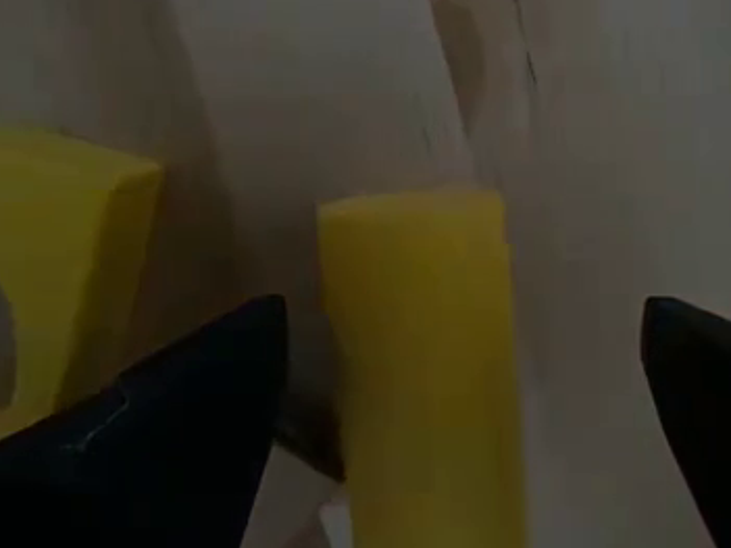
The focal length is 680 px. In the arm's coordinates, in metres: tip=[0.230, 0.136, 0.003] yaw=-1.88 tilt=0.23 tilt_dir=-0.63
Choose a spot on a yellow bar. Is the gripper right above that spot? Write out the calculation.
Yellow bar: pixel (421, 382)
Going straight down, the gripper lands at: (471, 320)
Error right in the image ~ -0.009 m
Error up in the image ~ -0.005 m
Image right, in the arm's axes = (cos(yaw), sin(yaw)) = (cos(-1.88), sin(-1.88)) = (-0.304, -0.953)
Image up, in the arm's axes = (-sin(yaw), cos(yaw)) = (0.953, -0.304)
Move = error right * image right + error up * image up = -0.009 * (-0.304, -0.953) + (-0.005) * (0.953, -0.304) = (-0.002, 0.010) m
New position = tip + move = (0.230, 0.136) + (-0.002, 0.010) = (0.228, 0.146) m
Distance to move = sqrt((-0.002)**2 + 0.010**2) = 0.010 m
Lined up (within 0.02 m)? 0.010 < 0.02, so yes
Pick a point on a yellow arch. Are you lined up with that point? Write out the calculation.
Yellow arch: pixel (53, 269)
Going straight down, the gripper lands at: (471, 320)
Error right in the image ~ -0.057 m
Error up in the image ~ 0.013 m
Image right, in the arm's axes = (cos(yaw), sin(yaw)) = (cos(-1.88), sin(-1.88)) = (-0.304, -0.953)
Image up, in the arm's axes = (-sin(yaw), cos(yaw)) = (0.953, -0.304)
Move = error right * image right + error up * image up = -0.057 * (-0.304, -0.953) + 0.013 * (0.953, -0.304) = (0.030, 0.050) m
New position = tip + move = (0.230, 0.136) + (0.030, 0.050) = (0.260, 0.186) m
Distance to move = sqrt(0.030**2 + 0.050**2) = 0.058 m
Lined up (within 0.02 m)? 0.058 >= 0.02, so no
